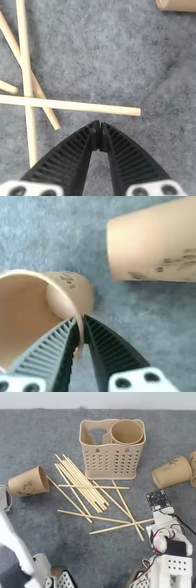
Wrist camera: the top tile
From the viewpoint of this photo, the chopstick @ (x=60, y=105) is 12.2 centimeters away.
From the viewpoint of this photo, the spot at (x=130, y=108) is 12.2 centimeters away.
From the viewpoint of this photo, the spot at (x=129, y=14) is 15.3 centimeters away.
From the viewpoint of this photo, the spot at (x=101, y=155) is 14.4 centimeters away.
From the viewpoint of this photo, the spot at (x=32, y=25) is 14.3 centimeters away.
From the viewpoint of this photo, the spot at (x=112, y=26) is 15.1 centimeters away.
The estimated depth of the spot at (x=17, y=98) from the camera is 12.3 centimeters.
